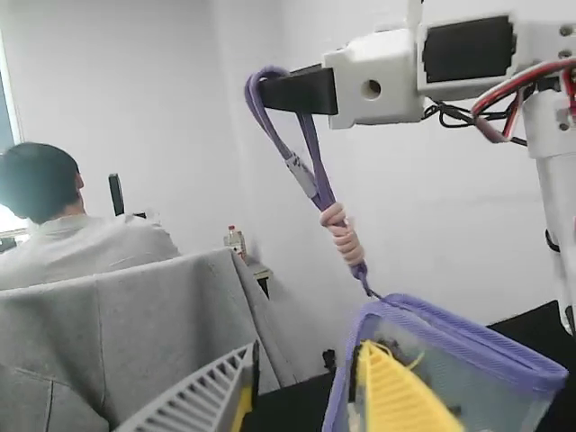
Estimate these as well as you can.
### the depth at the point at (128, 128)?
Roughly 2.2 m

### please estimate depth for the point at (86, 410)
Roughly 0.7 m

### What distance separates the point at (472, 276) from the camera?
Roughly 1.2 m

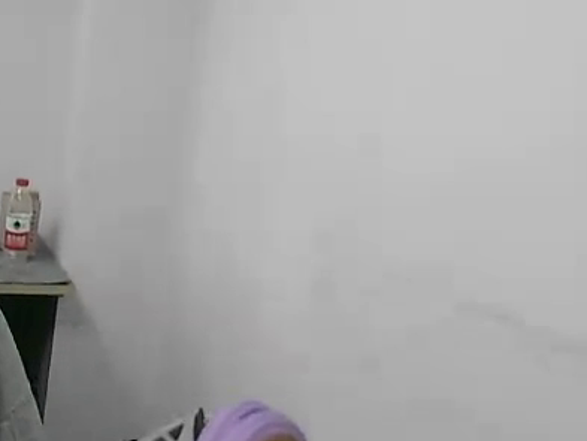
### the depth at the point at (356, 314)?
Roughly 1.3 m

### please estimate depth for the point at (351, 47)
Roughly 1.3 m

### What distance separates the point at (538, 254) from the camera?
Roughly 0.9 m

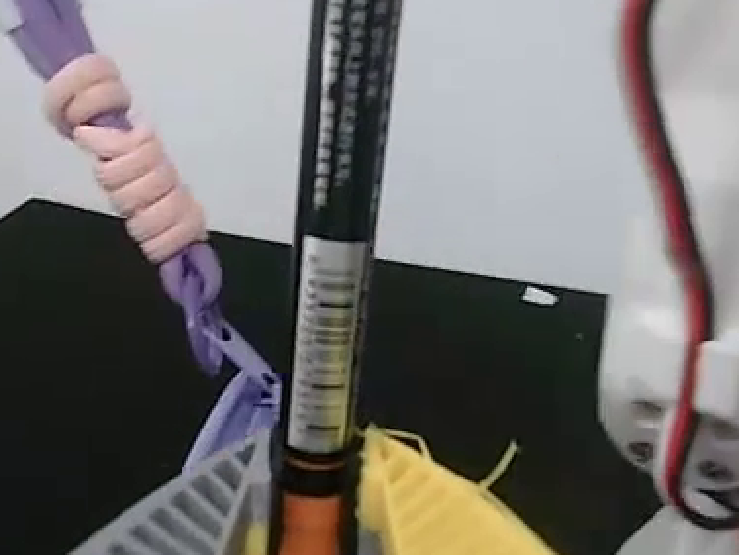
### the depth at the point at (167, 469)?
Roughly 0.5 m

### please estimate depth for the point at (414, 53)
Roughly 0.7 m

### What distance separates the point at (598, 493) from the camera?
Roughly 0.5 m

